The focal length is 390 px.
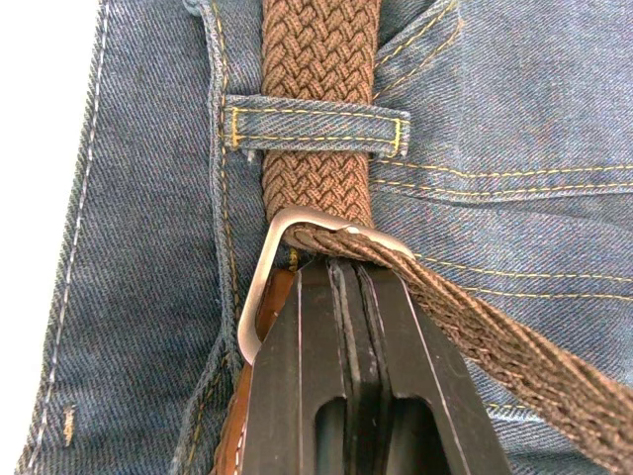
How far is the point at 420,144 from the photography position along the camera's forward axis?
0.107 m

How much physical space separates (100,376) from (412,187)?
90 millimetres

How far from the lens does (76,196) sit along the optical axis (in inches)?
3.64

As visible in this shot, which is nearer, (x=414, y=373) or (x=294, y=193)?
(x=414, y=373)

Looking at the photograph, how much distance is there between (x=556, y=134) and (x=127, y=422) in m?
0.141

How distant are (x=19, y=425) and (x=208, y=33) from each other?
9.8 cm

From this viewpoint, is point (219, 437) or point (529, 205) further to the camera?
point (529, 205)

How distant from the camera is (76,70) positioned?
0.098m

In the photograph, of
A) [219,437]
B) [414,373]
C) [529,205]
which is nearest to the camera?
[414,373]

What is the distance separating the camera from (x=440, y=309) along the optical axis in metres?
0.080

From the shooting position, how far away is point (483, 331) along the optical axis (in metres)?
0.074

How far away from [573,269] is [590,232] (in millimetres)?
14

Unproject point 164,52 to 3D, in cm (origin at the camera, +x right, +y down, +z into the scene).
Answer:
(-4.0, -4.8, 10.1)

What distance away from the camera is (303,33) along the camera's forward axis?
0.309ft

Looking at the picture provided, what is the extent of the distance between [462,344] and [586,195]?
0.235ft

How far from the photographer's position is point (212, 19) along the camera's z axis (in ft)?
0.308

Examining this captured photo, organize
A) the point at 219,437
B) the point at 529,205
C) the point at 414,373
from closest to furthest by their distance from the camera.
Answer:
the point at 414,373 < the point at 219,437 < the point at 529,205

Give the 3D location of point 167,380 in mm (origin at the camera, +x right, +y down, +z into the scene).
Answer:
(-34, 34, 89)

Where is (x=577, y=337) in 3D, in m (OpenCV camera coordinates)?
(0.074, 0.029, 0.108)

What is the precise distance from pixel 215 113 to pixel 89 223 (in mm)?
40

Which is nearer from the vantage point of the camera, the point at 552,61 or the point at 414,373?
the point at 414,373

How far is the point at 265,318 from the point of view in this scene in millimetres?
84

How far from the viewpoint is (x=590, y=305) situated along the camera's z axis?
10.9cm
